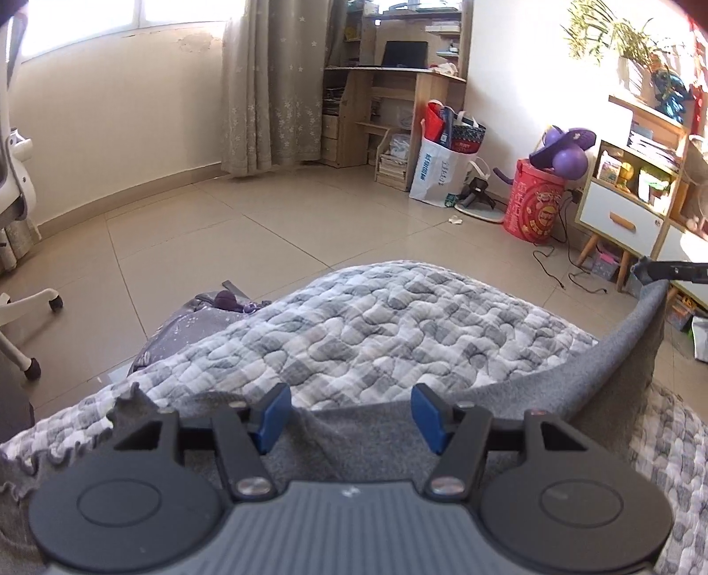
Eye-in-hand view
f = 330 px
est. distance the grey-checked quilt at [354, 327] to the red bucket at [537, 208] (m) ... 1.42
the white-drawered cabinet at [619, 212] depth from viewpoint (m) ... 0.95
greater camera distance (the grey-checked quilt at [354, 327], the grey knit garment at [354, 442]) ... grey-checked quilt
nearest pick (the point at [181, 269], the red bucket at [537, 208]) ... point at [181, 269]
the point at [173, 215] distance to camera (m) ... 1.38
